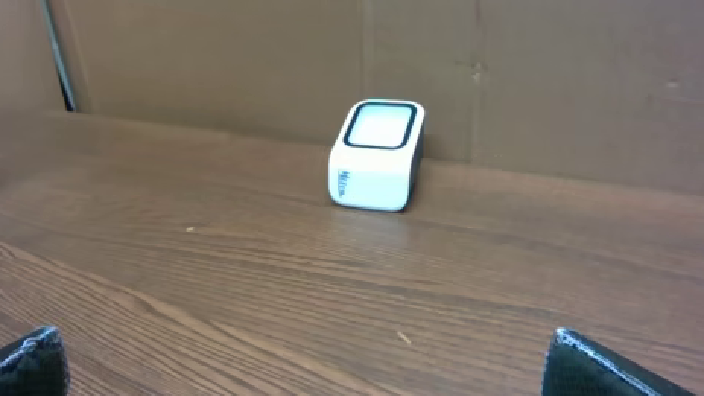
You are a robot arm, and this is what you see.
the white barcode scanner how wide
Around 9.3 cm across.
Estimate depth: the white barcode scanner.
That's 52.5 cm.
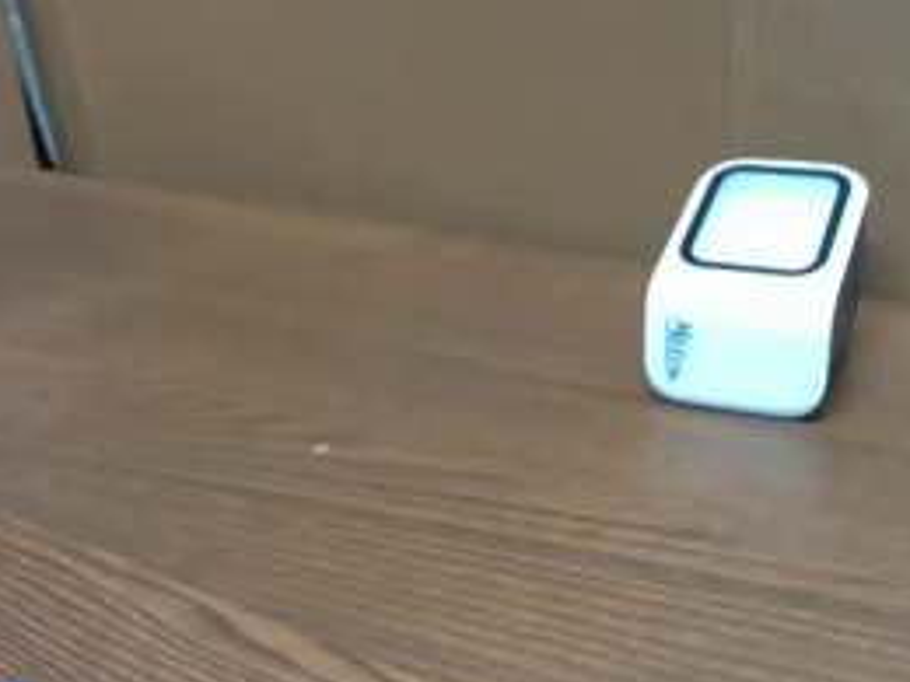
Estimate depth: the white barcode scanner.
That's 52.3 cm.
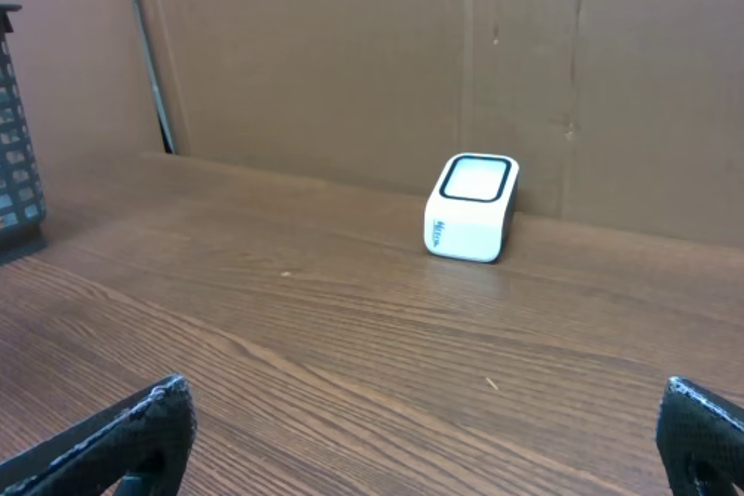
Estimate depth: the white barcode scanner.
That's 52.1 cm.
